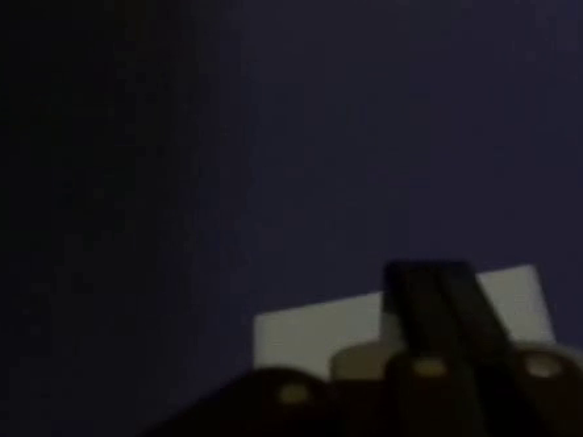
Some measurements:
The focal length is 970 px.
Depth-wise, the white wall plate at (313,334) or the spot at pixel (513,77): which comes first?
The white wall plate at (313,334).
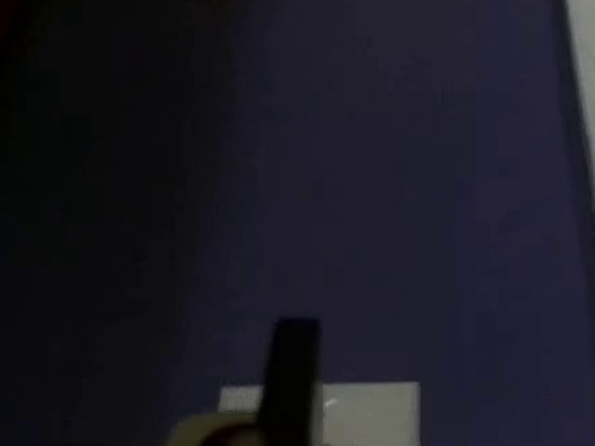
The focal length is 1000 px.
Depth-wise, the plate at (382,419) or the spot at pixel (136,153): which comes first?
The plate at (382,419).
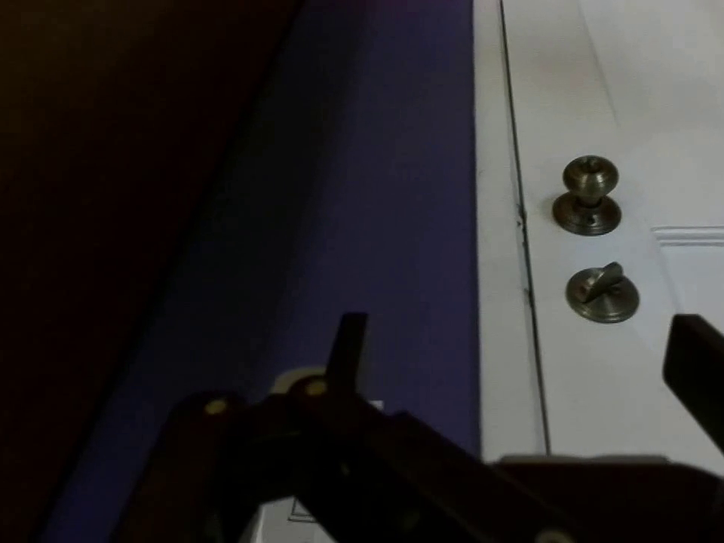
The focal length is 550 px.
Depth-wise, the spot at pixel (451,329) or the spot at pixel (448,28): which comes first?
The spot at pixel (451,329).
